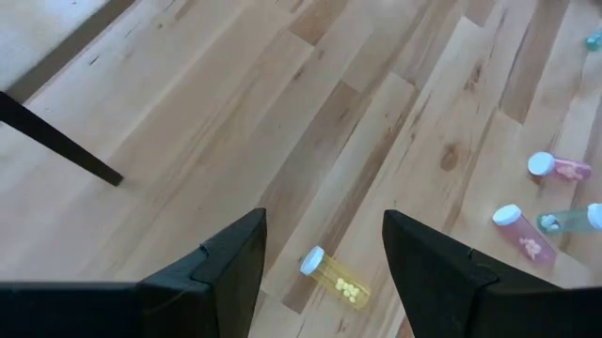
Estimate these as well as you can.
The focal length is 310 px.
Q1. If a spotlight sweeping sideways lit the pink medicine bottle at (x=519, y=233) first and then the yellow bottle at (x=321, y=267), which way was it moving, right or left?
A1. left

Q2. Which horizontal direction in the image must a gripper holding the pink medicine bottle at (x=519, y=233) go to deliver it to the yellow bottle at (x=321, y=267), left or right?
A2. left

